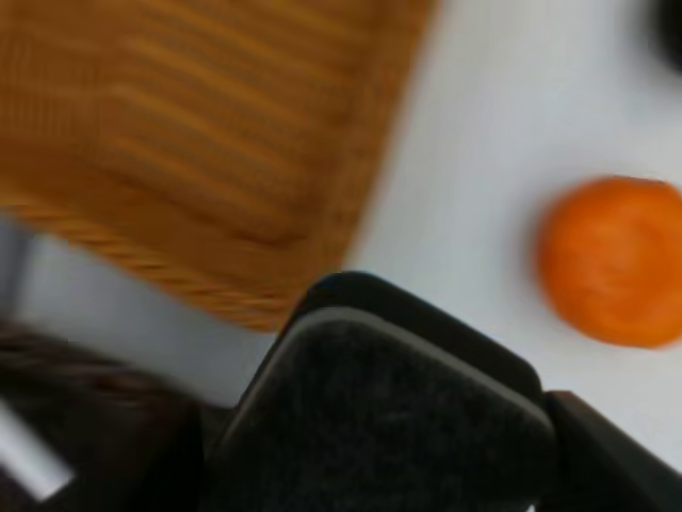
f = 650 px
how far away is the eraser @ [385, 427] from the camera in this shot Around 9.4 centimetres.
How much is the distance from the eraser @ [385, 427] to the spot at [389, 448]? Around 0.3 centimetres.
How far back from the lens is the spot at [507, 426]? Around 9.4 centimetres.
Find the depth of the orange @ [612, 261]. Around 24.3 centimetres.
